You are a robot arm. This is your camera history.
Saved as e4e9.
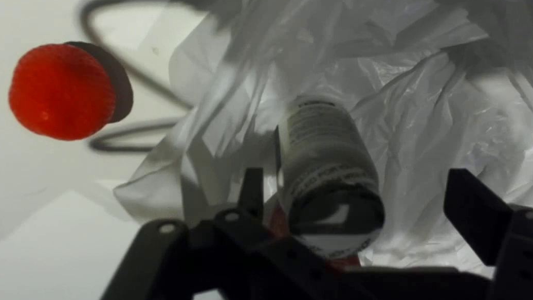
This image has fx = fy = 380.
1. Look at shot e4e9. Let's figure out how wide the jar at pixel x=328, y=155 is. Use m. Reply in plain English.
Something like 0.040 metres.
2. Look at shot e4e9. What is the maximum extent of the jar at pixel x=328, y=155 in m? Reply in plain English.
around 0.077 metres
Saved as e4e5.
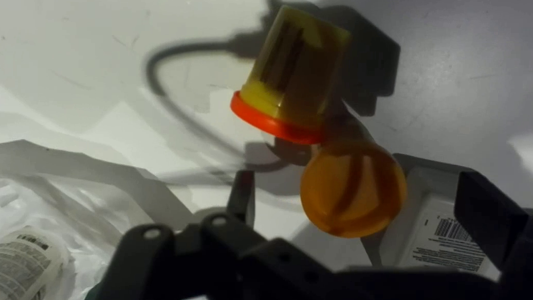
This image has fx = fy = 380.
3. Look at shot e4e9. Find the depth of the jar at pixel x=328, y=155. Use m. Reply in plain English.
Depth: 0.157 metres.
